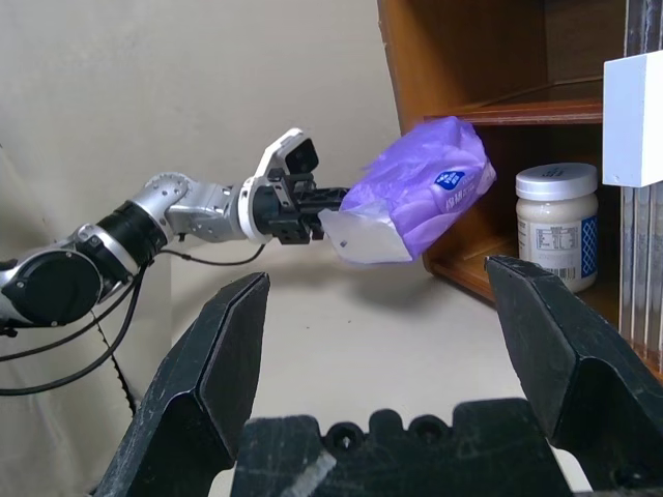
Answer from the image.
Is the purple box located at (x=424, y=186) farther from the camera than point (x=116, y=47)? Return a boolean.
False
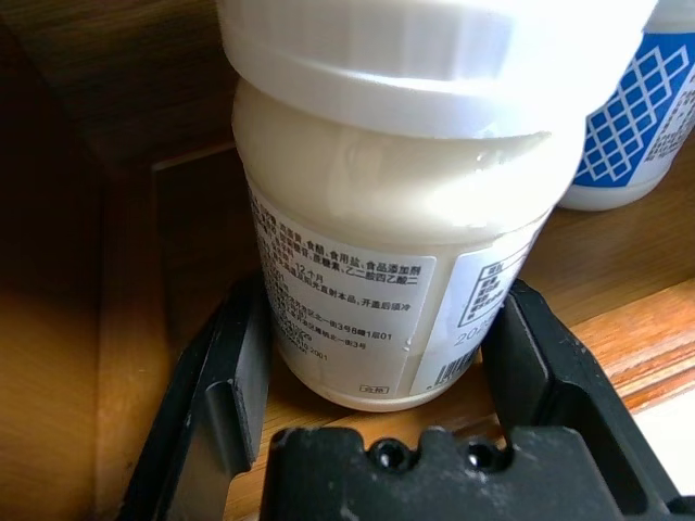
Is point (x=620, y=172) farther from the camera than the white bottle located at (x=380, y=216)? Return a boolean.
True
